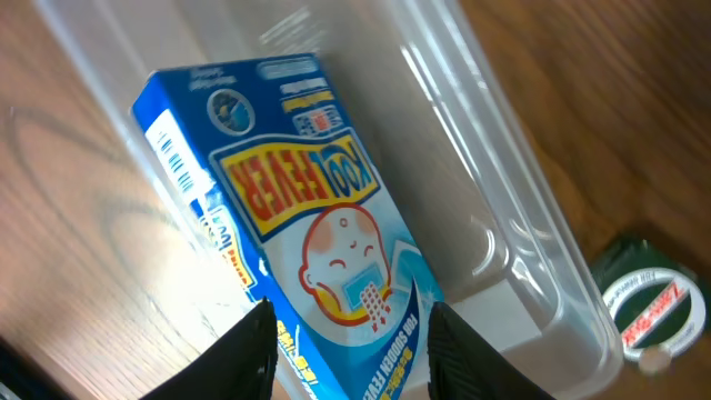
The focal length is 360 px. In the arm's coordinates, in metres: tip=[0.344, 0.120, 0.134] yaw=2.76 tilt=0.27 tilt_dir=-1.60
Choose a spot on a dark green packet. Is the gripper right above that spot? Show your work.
Dark green packet: pixel (656, 293)
Spot straight below the gripper: (370, 234)
Gap right in the picture: about 0.161 m
Gap up in the picture: about -0.036 m
Picture right, in the arm's axes = (cos(yaw), sin(yaw)) = (cos(2.76), sin(2.76)) = (-0.928, 0.372)
Picture up, in the arm's axes = (-sin(yaw), cos(yaw)) = (-0.372, -0.928)
Move = gap right * picture right + gap up * picture up = 0.161 * (-0.928, 0.372) + (-0.036) * (-0.372, -0.928) = (-0.136, 0.093) m
Target = tip + move = (0.344, 0.120) + (-0.136, 0.093) = (0.208, 0.213) m
Length of the move = sqrt((-0.136)^2 + 0.093^2) = 0.165 m
Lined up (within 0.02 m)? 0.165 >= 0.02, so no
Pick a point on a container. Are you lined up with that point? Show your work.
Container: pixel (398, 50)
Spot straight below the gripper: (370, 234)
Gap right in the picture: about 0.012 m
Gap up in the picture: about 0.101 m
Picture right, in the arm's axes = (cos(yaw), sin(yaw)) = (cos(2.76), sin(2.76)) = (-0.928, 0.372)
Picture up, in the arm's axes = (-sin(yaw), cos(yaw)) = (-0.372, -0.928)
Move = gap right * picture right + gap up * picture up = 0.012 * (-0.928, 0.372) + 0.101 * (-0.372, -0.928) = (-0.049, -0.089) m
Target = tip + move = (0.344, 0.120) + (-0.049, -0.089) = (0.295, 0.031) m
Length of the move = sqrt((-0.049)^2 + (-0.089)^2) = 0.102 m
Lined up (within 0.02 m)? 0.102 >= 0.02, so no
